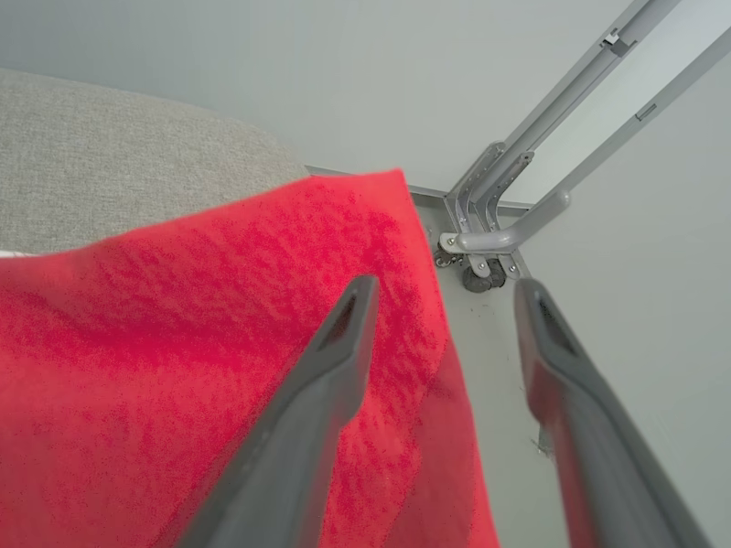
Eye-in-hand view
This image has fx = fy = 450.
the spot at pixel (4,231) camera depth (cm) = 24.0
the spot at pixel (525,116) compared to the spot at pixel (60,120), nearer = spot at pixel (60,120)
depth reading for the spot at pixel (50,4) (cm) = 51.4
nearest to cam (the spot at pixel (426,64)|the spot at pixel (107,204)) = spot at pixel (107,204)
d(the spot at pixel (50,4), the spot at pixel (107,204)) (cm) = 39.0
